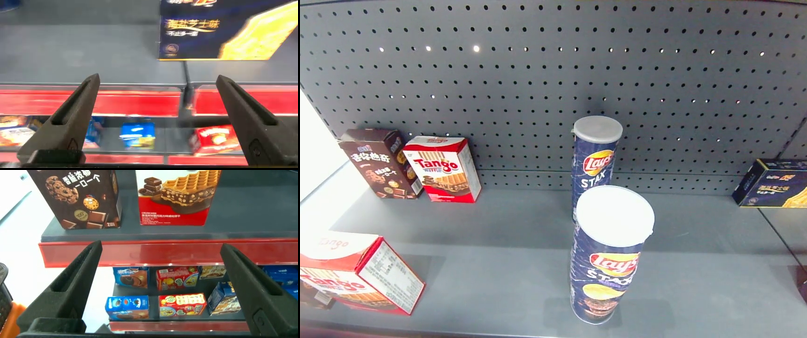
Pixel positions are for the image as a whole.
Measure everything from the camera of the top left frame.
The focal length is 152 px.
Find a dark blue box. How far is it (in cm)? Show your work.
Location: (219, 30)
Edges: (160, 30), (293, 30)
Apparent span = 293 - 160 = 133 px
True span ≈ 16.1 cm
Distance from the camera = focal length × true span / apparent span = 152 × 16.1 / 133 = 18.4 cm
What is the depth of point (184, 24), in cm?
18.3
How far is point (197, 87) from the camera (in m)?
0.203
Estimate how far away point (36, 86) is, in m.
0.209
